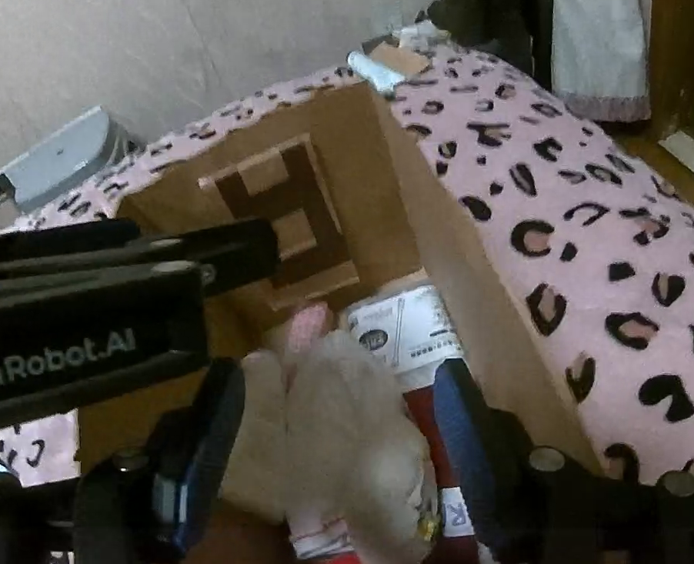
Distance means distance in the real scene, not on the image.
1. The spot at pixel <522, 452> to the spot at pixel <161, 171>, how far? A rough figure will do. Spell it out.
fifty-five centimetres
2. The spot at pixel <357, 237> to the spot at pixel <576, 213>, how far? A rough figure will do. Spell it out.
eighteen centimetres
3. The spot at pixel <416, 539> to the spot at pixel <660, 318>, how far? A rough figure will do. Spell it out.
twenty-one centimetres
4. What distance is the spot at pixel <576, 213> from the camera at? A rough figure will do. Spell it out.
thirty-three centimetres
